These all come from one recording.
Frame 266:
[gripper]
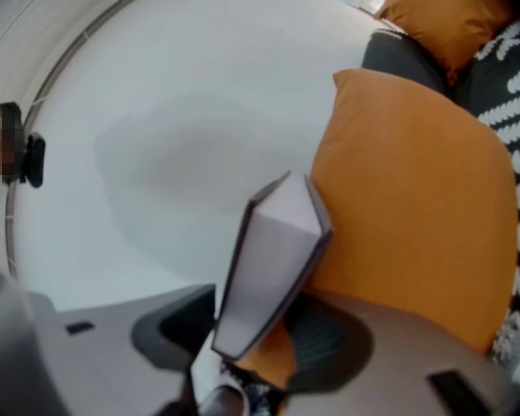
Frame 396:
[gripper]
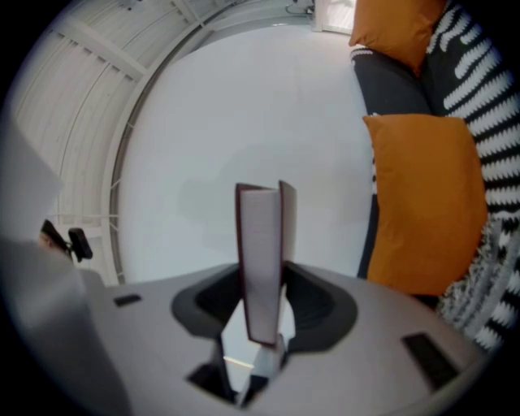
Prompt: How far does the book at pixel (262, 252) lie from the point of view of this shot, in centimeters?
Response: 9.1 cm

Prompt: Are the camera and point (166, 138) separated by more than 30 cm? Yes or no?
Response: Yes

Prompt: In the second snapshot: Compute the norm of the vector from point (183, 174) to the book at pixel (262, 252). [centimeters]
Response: 65.4 cm

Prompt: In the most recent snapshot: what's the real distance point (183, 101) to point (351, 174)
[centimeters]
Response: 107.8 cm

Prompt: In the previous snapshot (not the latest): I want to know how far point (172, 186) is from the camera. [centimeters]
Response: 31.0 cm

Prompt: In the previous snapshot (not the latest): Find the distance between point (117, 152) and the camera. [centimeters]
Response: 30.7 cm

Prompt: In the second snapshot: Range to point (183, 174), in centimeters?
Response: 56.4 cm

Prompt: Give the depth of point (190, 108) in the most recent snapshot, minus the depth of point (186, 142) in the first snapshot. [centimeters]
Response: 27.2 cm

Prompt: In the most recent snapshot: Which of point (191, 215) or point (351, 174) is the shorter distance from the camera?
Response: Point (351, 174)

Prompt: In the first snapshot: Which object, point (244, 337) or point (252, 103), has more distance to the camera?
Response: Point (252, 103)

